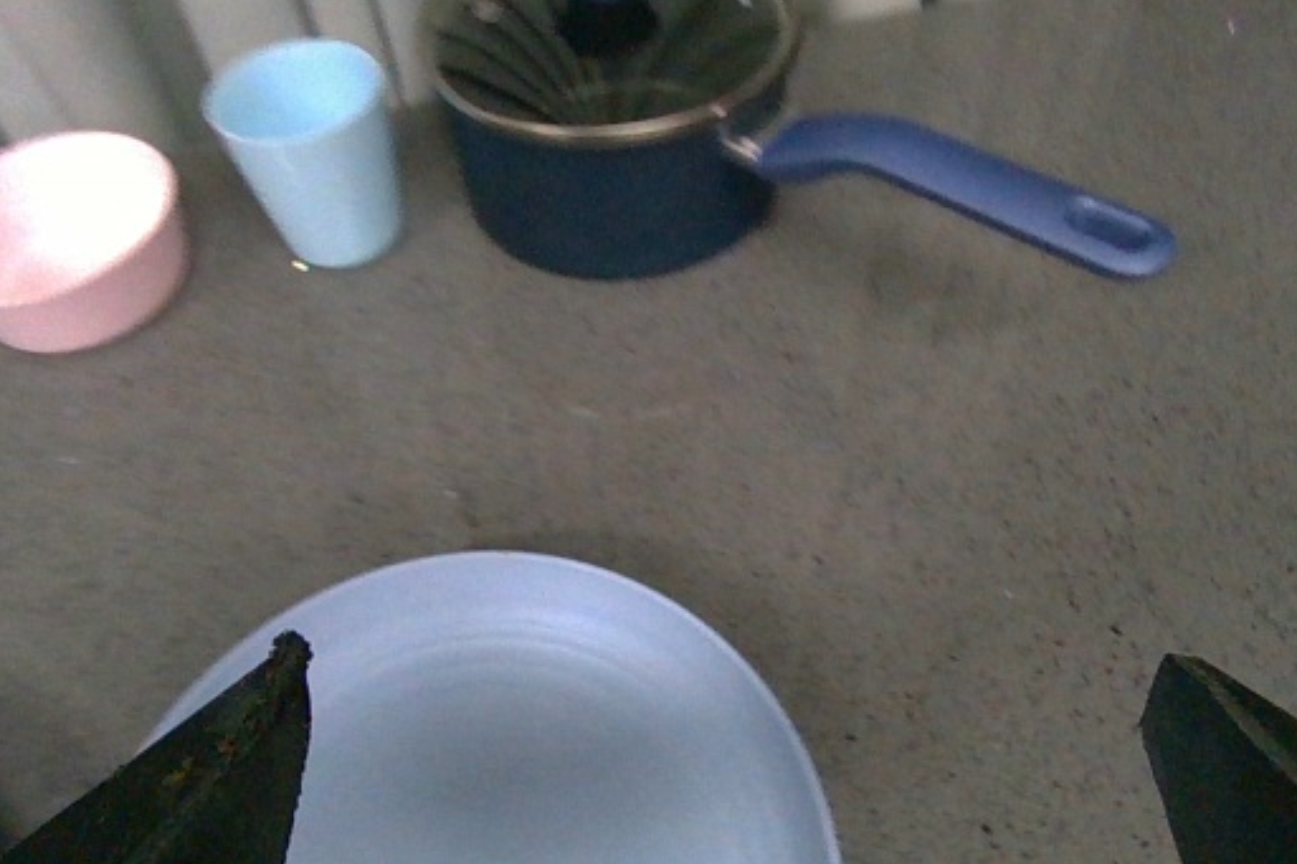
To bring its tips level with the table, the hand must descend 236 mm.
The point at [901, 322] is 0 mm above the table.
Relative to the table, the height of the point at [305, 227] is 32 mm.
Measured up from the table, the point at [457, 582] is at 23 mm.
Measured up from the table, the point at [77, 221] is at 17 mm.
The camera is 329 mm above the table.
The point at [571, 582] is 23 mm above the table.
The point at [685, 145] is 78 mm above the table.
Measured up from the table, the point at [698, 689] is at 16 mm.
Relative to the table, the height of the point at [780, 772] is 20 mm.
